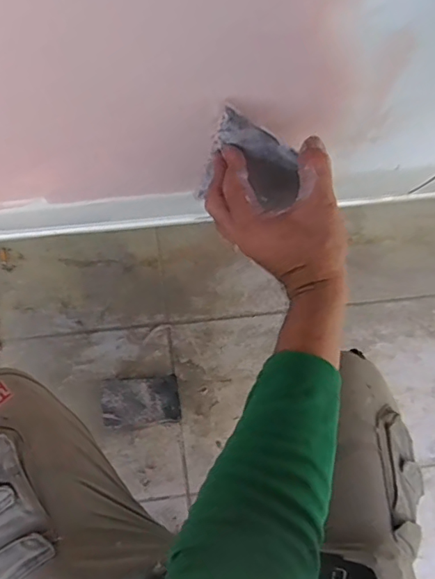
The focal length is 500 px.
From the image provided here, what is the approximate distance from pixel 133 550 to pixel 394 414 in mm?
343

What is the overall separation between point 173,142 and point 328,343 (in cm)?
23.4

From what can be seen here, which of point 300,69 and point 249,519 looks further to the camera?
point 300,69

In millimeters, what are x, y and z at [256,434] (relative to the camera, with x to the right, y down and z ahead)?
(28, 108, 366)

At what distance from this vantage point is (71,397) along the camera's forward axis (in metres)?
0.846

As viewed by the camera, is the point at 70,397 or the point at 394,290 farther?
the point at 394,290

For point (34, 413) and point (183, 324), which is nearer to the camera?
point (34, 413)

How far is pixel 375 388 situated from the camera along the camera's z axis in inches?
25.22

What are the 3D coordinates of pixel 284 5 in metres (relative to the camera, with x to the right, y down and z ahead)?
(0.042, -0.186, 0.353)

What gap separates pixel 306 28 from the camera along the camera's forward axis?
36.7 cm

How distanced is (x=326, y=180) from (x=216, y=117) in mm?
109

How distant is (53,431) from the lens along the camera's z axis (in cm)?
53.6

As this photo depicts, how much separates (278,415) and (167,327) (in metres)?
0.551

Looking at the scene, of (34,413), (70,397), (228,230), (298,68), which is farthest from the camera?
(70,397)

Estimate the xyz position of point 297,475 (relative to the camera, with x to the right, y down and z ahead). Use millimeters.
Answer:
(57, 135, 359)

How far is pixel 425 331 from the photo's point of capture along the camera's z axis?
0.949 meters

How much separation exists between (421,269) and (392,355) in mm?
186

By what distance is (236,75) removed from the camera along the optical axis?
402 millimetres

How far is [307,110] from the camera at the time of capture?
1.440ft

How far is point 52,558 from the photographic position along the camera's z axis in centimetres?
43.8

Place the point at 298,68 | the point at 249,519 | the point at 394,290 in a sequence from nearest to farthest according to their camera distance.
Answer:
the point at 249,519 → the point at 298,68 → the point at 394,290

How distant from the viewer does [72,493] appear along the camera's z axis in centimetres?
49.7

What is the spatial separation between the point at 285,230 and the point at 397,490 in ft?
1.120
